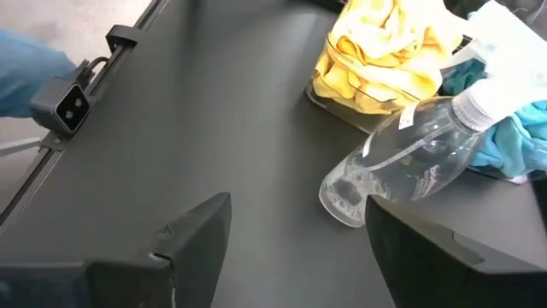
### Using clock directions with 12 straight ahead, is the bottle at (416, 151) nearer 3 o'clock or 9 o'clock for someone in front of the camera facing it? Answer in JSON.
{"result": "9 o'clock"}

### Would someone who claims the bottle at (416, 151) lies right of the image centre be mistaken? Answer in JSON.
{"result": "no"}

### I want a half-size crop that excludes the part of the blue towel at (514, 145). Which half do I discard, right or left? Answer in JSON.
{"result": "right"}

